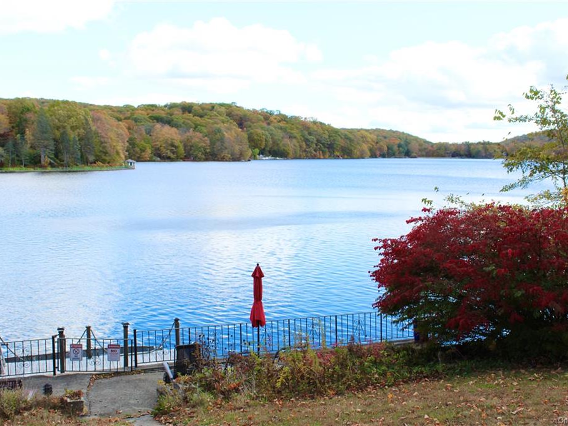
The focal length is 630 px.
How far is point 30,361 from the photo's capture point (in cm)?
1655

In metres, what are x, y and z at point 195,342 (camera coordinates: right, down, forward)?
(-1.90, 2.80, 13.52)

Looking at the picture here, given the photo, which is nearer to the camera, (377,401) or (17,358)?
(377,401)

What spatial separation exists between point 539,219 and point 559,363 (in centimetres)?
282

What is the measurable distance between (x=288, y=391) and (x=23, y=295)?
2096cm

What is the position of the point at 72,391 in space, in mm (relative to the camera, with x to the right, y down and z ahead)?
(-4084, 3452, 12101)

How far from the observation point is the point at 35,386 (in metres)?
13.4

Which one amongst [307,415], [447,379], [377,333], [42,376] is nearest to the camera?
[307,415]

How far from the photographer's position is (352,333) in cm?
2171

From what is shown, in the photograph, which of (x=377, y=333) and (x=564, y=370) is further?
(x=377, y=333)

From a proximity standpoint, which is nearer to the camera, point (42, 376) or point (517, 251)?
point (517, 251)

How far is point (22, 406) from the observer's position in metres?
11.1

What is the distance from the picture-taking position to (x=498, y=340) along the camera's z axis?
12.9 meters

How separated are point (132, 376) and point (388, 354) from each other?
5794 mm

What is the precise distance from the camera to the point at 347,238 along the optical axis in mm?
45007

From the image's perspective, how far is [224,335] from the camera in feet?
72.8

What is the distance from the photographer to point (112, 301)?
1106 inches

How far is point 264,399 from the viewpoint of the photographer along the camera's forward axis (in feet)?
36.7

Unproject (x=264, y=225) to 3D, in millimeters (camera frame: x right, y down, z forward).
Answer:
(-1685, 1030, 52823)

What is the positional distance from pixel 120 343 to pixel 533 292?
14.9 m

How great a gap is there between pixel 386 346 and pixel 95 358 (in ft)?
24.9

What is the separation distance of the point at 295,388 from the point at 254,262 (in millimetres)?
24887

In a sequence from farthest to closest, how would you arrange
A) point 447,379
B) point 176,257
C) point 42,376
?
point 176,257, point 42,376, point 447,379
